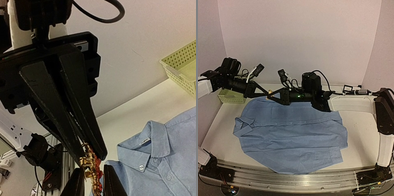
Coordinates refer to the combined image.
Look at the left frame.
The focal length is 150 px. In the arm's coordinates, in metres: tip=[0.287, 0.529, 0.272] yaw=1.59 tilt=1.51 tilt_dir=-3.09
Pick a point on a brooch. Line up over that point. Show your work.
Brooch: pixel (91, 166)
Spot straight below the gripper: (91, 173)
Gap right in the picture ≈ 0.009 m
Gap up in the picture ≈ -0.005 m (measured in the arm's xy plane; from this camera angle, the point appears above the landing spot)
Picture right, in the arm's axes = (cos(yaw), sin(yaw)) = (cos(1.59), sin(1.59)) = (-0.019, 1.000)
Picture up, in the arm's axes = (-sin(yaw), cos(yaw)) = (-1.000, -0.019)
Move = gap right · picture right + gap up · picture up = 0.009 · (-0.019, 1.000) + (-0.005) · (-1.000, -0.019) = (0.005, 0.009) m
New position = tip + move = (0.287, 0.529) + (0.005, 0.009) = (0.292, 0.538) m
Distance to move = √(0.005² + 0.009²) = 0.010 m
Already lined up (within 0.02 m)? 0.010 < 0.02, so yes
